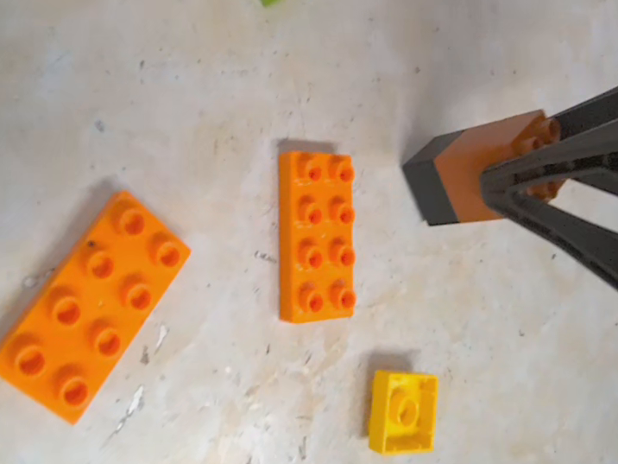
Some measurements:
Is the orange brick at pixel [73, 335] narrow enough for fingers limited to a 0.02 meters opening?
No.

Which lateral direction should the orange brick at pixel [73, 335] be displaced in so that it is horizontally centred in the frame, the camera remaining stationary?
right

